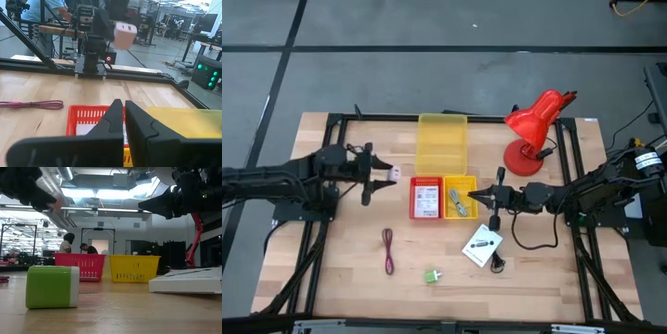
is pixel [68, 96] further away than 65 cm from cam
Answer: No.
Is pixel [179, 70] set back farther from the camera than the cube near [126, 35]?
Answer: Yes.
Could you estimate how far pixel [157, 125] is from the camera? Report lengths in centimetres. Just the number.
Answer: 7.0
